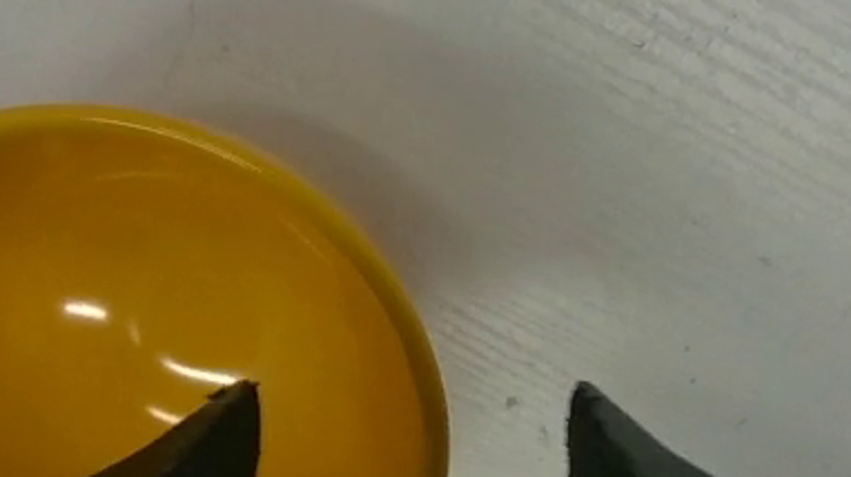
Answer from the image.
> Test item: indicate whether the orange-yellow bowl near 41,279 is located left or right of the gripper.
left
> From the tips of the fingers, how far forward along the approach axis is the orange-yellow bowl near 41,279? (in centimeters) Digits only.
4.2
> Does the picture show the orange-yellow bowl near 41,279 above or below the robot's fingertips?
above
